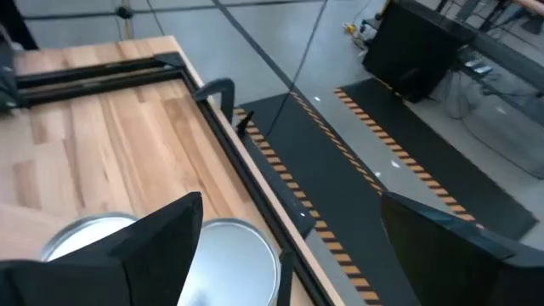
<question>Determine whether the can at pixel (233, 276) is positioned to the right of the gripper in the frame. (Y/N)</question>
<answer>N</answer>
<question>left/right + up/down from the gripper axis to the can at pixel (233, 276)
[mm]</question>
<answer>left by 33 mm, down by 73 mm</answer>
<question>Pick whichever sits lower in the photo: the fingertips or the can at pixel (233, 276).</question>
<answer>the can at pixel (233, 276)</answer>
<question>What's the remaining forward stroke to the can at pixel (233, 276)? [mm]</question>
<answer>35 mm</answer>
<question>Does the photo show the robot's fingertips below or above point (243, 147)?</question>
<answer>below</answer>
